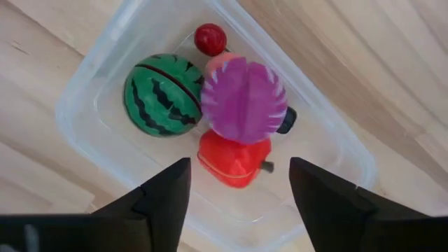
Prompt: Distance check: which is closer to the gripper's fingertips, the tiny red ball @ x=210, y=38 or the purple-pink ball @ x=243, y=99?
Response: The purple-pink ball

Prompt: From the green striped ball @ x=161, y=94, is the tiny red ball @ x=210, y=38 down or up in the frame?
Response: Up

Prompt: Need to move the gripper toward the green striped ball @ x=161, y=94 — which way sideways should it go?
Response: Left

